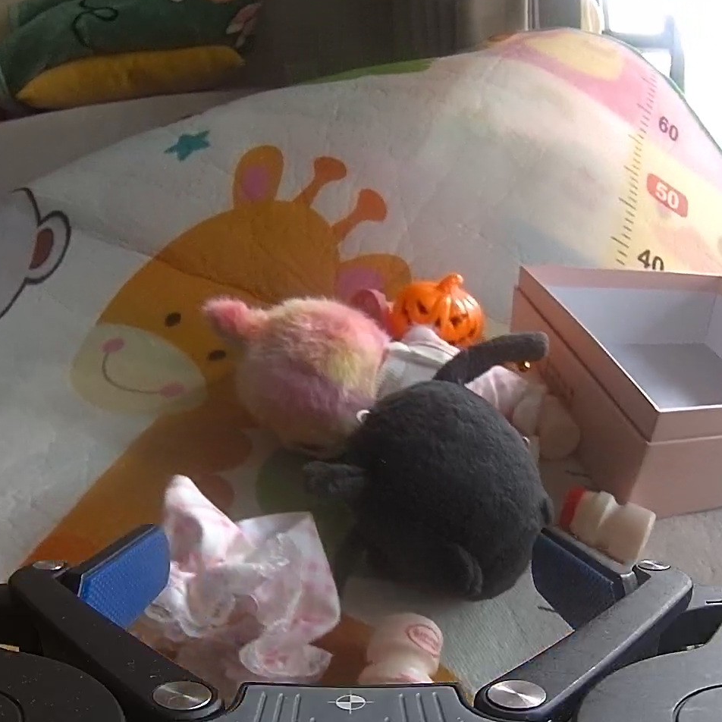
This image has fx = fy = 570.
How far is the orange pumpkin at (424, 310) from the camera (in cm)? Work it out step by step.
Actual span ~ 5.8 cm
Endpoints: (392, 310), (482, 310)
Span in pixels = 482 - 392 = 90 px
Depth = focal length * actual span / span in pixels = 570 * 5.8 / 90 = 36.7 cm
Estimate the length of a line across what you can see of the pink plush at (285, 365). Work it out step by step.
Actual span ~ 6.9 cm
Endpoints: (269, 428), (303, 298)
Span in pixels = sqrt((303 - 269)**2 + (428 - 298)**2) = 134 px
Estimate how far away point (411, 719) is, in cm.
5.5
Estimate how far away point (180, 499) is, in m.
0.179
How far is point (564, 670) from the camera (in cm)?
6.2
